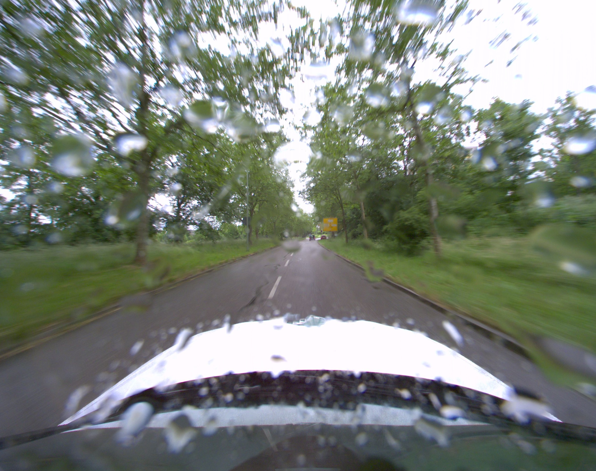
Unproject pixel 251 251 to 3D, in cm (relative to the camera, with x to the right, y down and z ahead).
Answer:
(-481, 159, 2116)

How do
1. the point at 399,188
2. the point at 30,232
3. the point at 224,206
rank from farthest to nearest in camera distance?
the point at 30,232 > the point at 224,206 > the point at 399,188

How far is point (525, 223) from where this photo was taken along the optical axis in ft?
33.0

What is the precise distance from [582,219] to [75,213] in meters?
43.6

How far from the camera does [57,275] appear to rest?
7096 mm

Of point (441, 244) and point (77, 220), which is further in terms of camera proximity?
point (77, 220)

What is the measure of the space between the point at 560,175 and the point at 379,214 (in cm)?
1840

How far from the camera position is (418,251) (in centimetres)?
1151

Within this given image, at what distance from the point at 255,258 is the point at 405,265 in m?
10.6

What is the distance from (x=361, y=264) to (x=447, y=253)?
12.1ft

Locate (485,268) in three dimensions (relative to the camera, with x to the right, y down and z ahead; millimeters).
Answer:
(5583, 1033, 6780)

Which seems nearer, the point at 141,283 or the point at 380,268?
the point at 141,283

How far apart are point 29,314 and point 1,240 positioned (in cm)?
2730

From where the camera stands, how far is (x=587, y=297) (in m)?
3.89

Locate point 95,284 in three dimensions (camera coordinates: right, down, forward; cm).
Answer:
(-595, 141, 641)

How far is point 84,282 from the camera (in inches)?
260

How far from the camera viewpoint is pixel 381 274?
8.18 m

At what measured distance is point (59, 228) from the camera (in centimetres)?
2948

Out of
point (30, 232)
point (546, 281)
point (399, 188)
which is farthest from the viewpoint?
point (30, 232)

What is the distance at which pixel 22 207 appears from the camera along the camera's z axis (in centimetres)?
2248

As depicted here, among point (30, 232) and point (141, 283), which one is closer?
point (141, 283)

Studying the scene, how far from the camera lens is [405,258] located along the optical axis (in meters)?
10.8

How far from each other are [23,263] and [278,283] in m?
8.67
